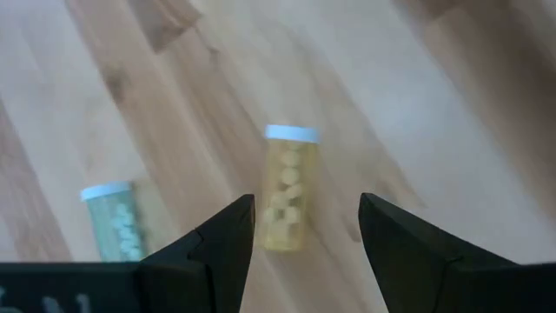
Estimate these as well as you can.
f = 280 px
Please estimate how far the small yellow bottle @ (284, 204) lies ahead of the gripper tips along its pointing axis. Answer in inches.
About 1.5 inches.

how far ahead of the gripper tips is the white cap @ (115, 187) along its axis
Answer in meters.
0.059 meters ahead.

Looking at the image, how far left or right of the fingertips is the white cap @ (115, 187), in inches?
Roughly 4.4 inches to the left for the white cap @ (115, 187).

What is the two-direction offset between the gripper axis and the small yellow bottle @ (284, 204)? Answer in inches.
Aligning the claw with the small yellow bottle @ (284, 204) in the gripper frame takes 0.3 inches to the left and 0.9 inches down.

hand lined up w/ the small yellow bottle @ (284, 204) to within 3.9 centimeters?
yes

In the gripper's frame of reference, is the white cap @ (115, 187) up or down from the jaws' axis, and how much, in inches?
The TCP, moving up or down in gripper coordinates to center on the white cap @ (115, 187), needs to go 0.9 inches down.

